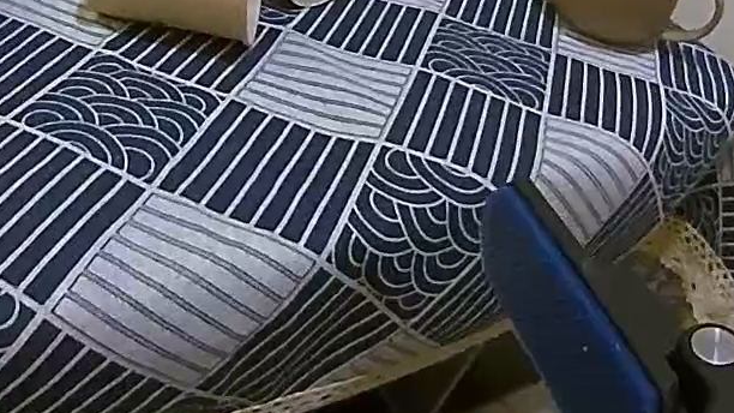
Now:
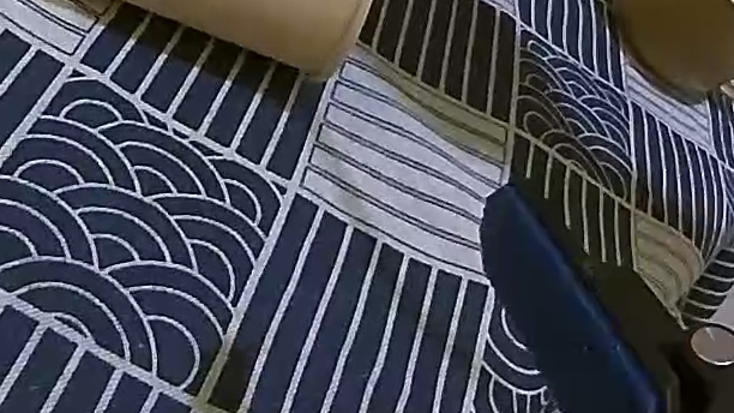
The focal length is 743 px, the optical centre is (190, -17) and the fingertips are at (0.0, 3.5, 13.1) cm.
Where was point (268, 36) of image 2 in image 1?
[211, 20]
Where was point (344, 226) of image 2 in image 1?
[265, 115]
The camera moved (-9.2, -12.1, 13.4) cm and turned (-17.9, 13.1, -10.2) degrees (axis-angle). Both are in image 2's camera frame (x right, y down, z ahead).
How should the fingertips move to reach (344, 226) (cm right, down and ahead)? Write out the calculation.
Same point in image 1: (265, 115)
Lens distortion: significant, but it mostly cancels in the depth
With the camera's turn undone = (265, 115) rotated by (17.9, -13.1, 10.2) degrees = (90, -123)
Shift in y = -123 - 226 = -349 px
Pixels from centre = -123 - (-17) = -106 px
Depth = (focal length * move down - pixels from centre * move ahead) / shift = (743 * (-12.1) - (-106) * 13.4) / (-349) = (-8990.3 - (-1420.4)) / (-349) = -7569.9 / (-349) = 21.7 cm
Right of the camera ~ 4.7 cm
Down from the camera ~ 7.5 cm
From the fingertips = (right, down, depth) - fingertips = (4.7, 7.5, 21.7) - (0.0, 3.5, 13.1) = (4.7, 4.0, 8.6) cm
Between the fingers? no
